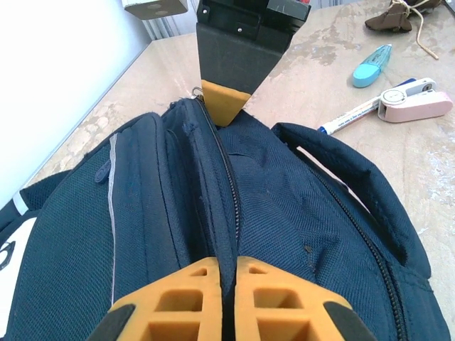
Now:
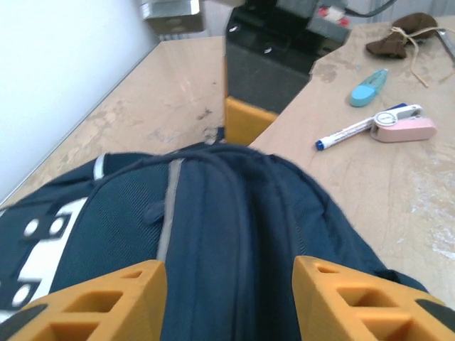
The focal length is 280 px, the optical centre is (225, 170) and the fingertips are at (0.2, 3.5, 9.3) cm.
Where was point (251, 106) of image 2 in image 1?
[225, 86]
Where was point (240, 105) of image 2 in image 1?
[214, 86]
